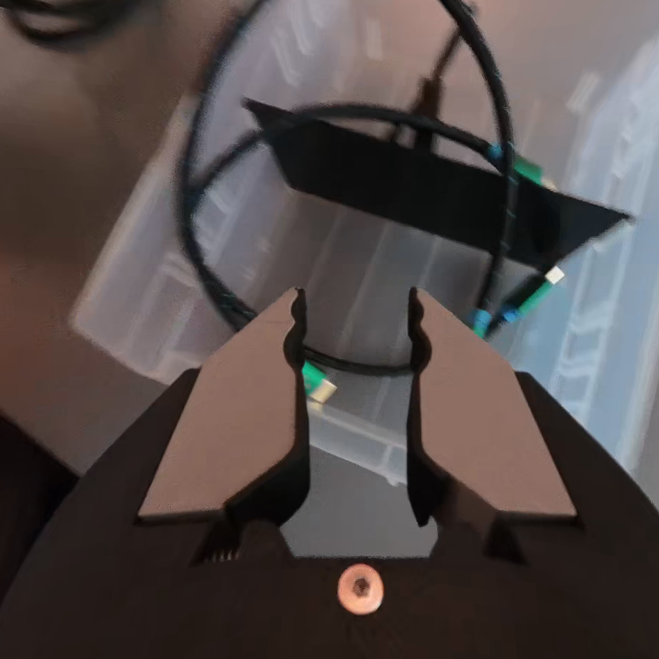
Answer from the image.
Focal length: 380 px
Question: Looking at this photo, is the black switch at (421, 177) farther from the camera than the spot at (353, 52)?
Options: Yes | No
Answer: No

